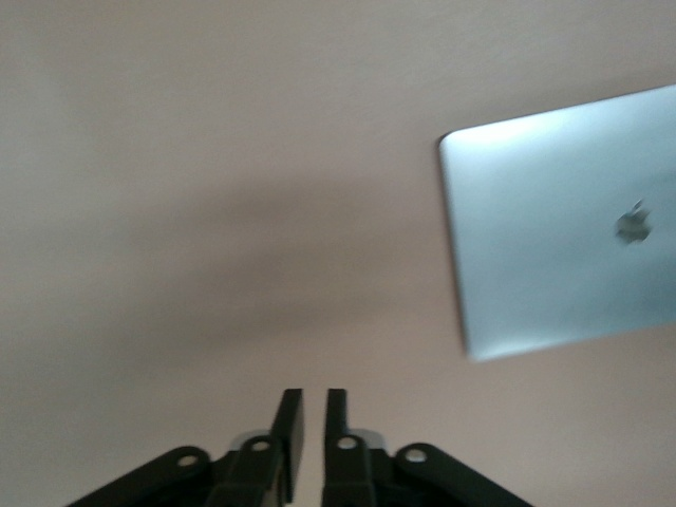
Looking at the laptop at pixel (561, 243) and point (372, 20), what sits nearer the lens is point (372, 20).
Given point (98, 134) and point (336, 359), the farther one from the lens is point (336, 359).
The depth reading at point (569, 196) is 34.2 cm.
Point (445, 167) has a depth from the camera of 33.2 cm.
